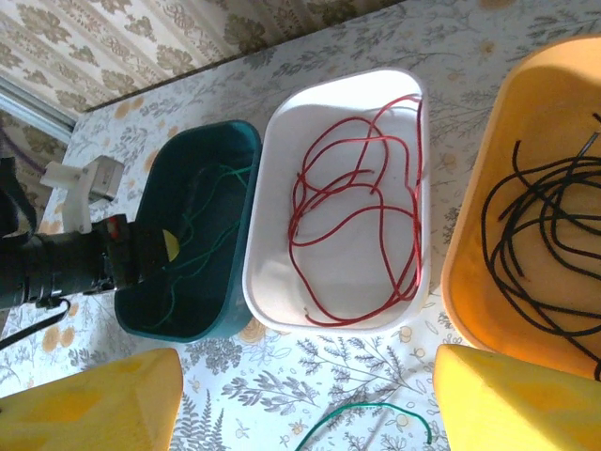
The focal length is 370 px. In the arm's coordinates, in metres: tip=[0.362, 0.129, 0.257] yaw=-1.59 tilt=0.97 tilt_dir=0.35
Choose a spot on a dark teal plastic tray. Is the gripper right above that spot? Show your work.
Dark teal plastic tray: at (209, 309)
Spot straight below the gripper: (446, 383)
Error right in the picture ~ -0.242 m
Error up in the picture ~ 0.083 m
Picture right, in the arm's axes = (cos(yaw), sin(yaw)) = (cos(-1.59), sin(-1.59)) = (-0.019, -1.000)
Picture up, in the arm's axes = (-sin(yaw), cos(yaw)) = (1.000, -0.019)
Move = error right * picture right + error up * picture up = -0.242 * (-0.019, -1.000) + 0.083 * (1.000, -0.019) = (0.088, 0.240) m
New position = tip + move = (0.362, 0.129) + (0.088, 0.240) = (0.450, 0.369) m
Distance to move = sqrt(0.088**2 + 0.240**2) = 0.256 m
Lined up (within 0.02 m)? 0.256 >= 0.02, so no
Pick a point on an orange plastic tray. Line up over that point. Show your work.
Orange plastic tray: at (547, 99)
Spot straight below the gripper: (446, 383)
Error right in the picture ~ 0.124 m
Error up in the picture ~ 0.216 m
Picture right, in the arm's axes = (cos(yaw), sin(yaw)) = (cos(-1.59), sin(-1.59)) = (-0.019, -1.000)
Picture up, in the arm's axes = (-sin(yaw), cos(yaw)) = (1.000, -0.019)
Move = error right * picture right + error up * picture up = 0.124 * (-0.019, -1.000) + 0.216 * (1.000, -0.019) = (0.214, -0.128) m
New position = tip + move = (0.362, 0.129) + (0.214, -0.128) = (0.576, 0.001) m
Distance to move = sqrt(0.214**2 + (-0.128)**2) = 0.249 m
Lined up to begin with (within 0.02 m)? 0.249 >= 0.02, so no
